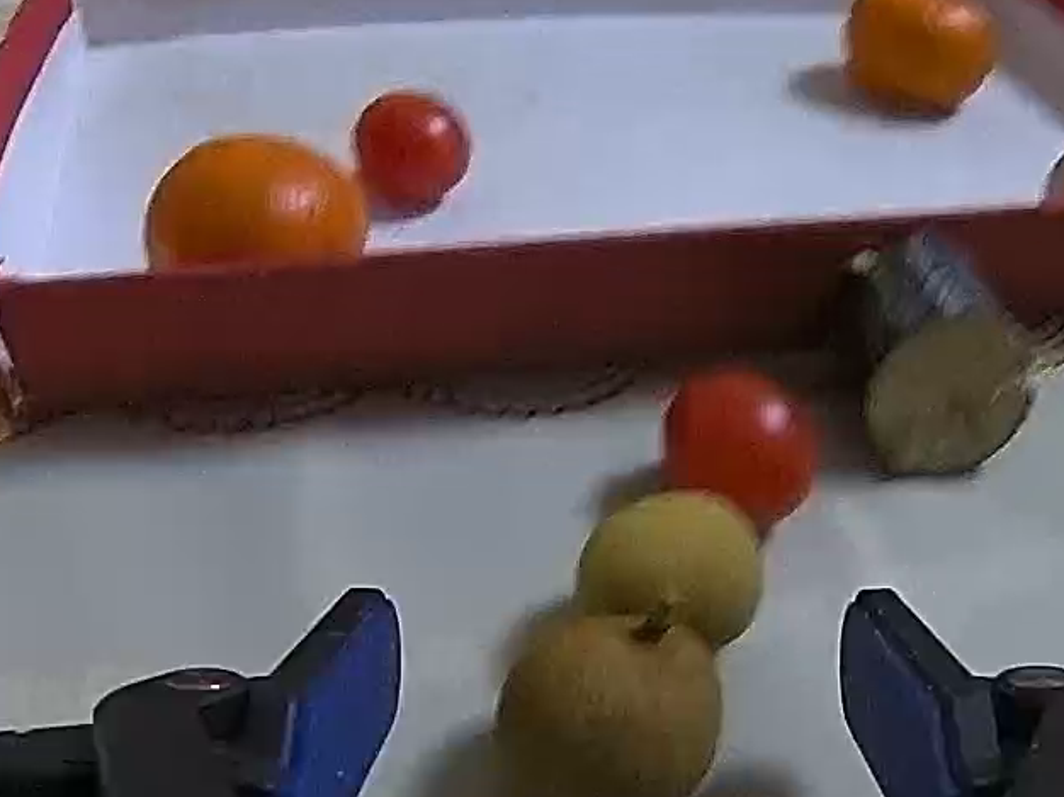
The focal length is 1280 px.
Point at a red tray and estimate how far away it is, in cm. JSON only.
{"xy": [636, 296], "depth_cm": 23.7}
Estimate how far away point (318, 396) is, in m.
0.233
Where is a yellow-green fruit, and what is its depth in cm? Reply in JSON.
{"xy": [673, 568], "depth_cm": 17.8}
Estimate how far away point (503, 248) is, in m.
0.221
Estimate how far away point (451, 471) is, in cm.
22.0
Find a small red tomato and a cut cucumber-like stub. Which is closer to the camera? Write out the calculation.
Small red tomato: at (410, 146), depth ≈ 28.6 cm
Cut cucumber-like stub: at (937, 381), depth ≈ 22.6 cm
Comparison: 22.6 < 28.6
Closer to the camera: cut cucumber-like stub
